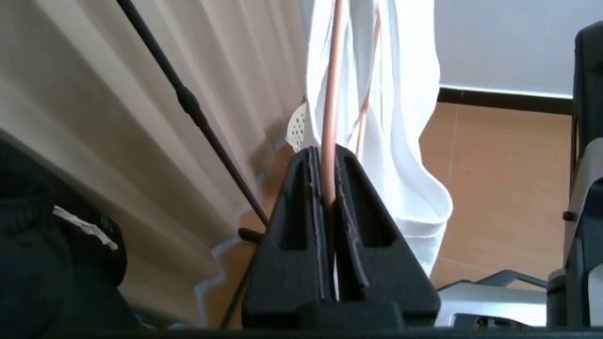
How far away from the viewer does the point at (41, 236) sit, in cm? 35
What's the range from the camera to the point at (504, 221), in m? 1.17
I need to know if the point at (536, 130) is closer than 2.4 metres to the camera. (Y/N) Y
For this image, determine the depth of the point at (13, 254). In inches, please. 12
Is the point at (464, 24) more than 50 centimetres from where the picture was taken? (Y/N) Y
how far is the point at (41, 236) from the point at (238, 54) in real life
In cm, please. 91
